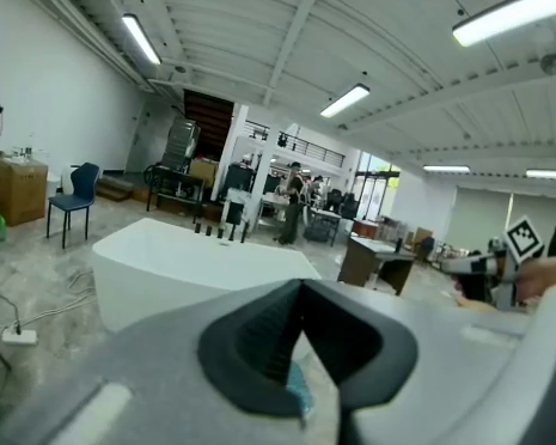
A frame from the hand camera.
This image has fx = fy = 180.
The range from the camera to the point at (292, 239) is 3.6 m.
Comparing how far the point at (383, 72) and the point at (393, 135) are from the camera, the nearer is the point at (383, 72).
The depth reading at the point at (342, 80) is 2.0 m.
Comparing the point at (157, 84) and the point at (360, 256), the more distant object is the point at (157, 84).
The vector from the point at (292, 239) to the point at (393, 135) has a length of 3.1 m.
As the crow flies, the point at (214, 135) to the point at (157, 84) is 1.9 m.
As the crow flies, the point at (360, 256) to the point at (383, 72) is 2.3 m.
